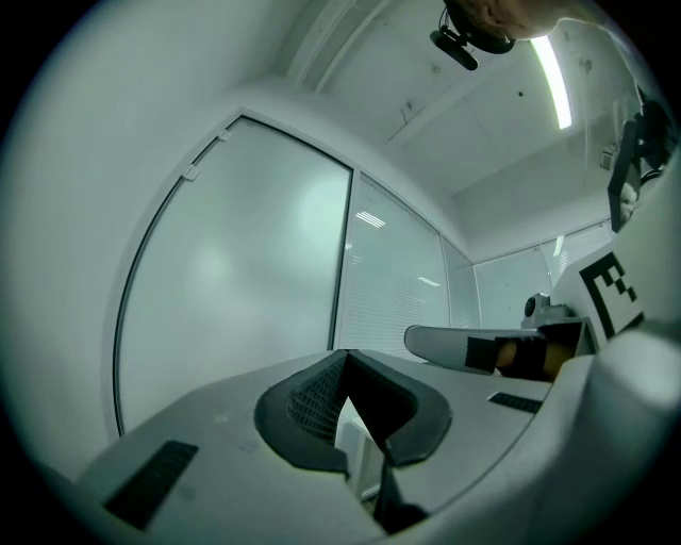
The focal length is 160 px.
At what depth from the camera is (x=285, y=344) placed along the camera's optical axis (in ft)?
1.992

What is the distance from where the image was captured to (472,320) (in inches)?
70.15

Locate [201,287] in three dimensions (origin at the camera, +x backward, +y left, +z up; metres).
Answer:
(-0.483, 0.526, -0.061)

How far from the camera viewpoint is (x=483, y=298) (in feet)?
6.683

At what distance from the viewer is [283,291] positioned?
65.9 cm

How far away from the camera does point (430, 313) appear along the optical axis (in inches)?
47.96

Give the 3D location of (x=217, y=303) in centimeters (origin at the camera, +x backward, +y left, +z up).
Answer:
(-50.5, 46.8, -12.1)

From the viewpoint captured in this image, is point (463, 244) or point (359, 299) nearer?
point (359, 299)

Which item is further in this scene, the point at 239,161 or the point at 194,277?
the point at 239,161

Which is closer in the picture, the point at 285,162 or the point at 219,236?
the point at 219,236

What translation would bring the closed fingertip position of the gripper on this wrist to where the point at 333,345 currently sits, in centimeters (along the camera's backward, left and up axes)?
(-58.0, 5.1, -28.2)

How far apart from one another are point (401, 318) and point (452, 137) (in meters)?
2.558

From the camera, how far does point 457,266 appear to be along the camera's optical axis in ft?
5.861

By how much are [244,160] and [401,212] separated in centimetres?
122.7

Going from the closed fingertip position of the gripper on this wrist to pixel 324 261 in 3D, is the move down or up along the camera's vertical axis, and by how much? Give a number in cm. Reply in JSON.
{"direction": "up", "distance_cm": 10.5}

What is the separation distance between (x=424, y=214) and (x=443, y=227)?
496 millimetres

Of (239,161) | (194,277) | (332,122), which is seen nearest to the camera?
(194,277)

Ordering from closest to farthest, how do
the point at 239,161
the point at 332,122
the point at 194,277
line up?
1. the point at 194,277
2. the point at 239,161
3. the point at 332,122

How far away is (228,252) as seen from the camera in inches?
22.23

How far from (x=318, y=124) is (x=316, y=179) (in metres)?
0.631

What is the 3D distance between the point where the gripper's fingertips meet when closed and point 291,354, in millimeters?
619

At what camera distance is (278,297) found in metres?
0.641

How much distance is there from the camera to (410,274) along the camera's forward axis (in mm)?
1169

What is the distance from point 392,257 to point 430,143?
6.780ft

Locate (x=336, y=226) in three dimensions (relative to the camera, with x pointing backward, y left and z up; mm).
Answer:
(-899, 36, 261)

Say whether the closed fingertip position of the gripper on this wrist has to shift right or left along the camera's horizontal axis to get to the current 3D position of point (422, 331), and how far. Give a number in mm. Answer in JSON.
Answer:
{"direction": "right", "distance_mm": 64}

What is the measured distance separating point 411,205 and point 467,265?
1519 millimetres
